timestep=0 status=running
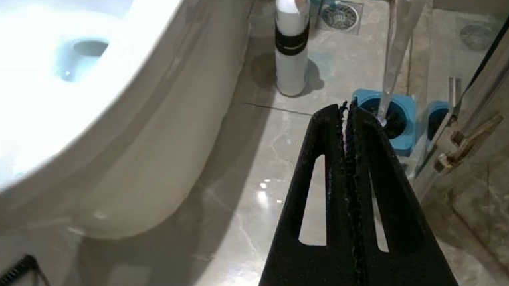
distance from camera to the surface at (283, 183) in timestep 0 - 785 millimeters
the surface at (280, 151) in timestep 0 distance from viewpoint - 822 millimeters
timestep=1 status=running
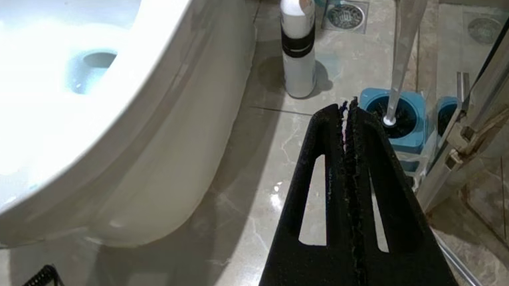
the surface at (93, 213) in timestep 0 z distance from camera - 628 millimeters
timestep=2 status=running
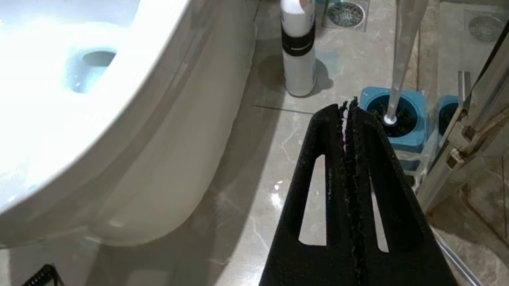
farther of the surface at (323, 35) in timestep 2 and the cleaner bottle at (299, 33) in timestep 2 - the surface at (323, 35) in timestep 2
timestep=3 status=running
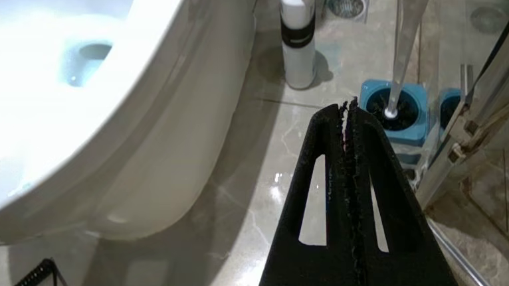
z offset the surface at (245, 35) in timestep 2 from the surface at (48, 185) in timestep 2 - 517 millimeters
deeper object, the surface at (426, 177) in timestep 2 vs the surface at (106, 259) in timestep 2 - the surface at (106, 259) in timestep 2
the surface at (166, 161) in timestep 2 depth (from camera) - 646 millimeters
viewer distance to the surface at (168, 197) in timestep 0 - 736 millimeters
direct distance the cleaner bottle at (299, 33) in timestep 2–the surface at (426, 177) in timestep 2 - 315 millimeters
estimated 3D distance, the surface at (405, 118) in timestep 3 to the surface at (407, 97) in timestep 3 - 40 millimeters
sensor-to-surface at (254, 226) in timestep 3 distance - 749 millimeters
